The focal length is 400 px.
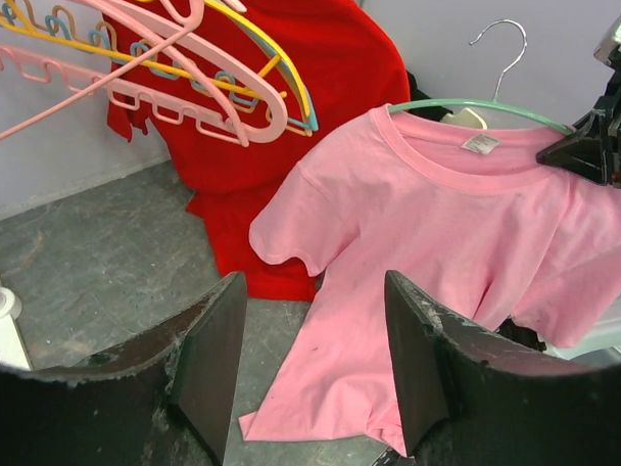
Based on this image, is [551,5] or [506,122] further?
[506,122]

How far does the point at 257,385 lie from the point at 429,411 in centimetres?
57.8

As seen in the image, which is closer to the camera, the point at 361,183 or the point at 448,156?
the point at 448,156

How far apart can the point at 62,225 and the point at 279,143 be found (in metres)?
0.438

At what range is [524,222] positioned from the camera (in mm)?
457

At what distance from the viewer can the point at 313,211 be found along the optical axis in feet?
1.832

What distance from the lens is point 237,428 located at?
582 mm

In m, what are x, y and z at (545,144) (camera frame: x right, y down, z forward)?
(0.263, -0.099, 0.433)

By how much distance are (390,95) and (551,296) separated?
0.346 metres

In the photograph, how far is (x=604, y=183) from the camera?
400 mm

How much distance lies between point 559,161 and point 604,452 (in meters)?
0.468

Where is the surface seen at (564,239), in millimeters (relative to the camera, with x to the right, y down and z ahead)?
(298, 8, 456)

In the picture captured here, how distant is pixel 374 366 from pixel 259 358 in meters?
0.186

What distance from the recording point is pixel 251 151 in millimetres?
638

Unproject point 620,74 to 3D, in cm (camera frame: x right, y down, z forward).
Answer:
(27.4, -14.0, 33.9)

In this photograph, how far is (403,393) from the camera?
11.4 centimetres

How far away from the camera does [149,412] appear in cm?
6.4

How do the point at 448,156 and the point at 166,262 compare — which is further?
the point at 166,262

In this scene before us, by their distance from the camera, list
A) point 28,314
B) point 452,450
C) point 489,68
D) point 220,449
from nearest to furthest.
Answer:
1. point 452,450
2. point 220,449
3. point 28,314
4. point 489,68

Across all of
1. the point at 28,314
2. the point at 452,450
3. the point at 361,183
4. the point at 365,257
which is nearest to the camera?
the point at 452,450

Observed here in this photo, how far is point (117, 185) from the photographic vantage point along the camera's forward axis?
0.806 meters

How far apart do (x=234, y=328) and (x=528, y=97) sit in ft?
2.742

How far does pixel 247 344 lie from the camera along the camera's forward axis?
2.161 feet
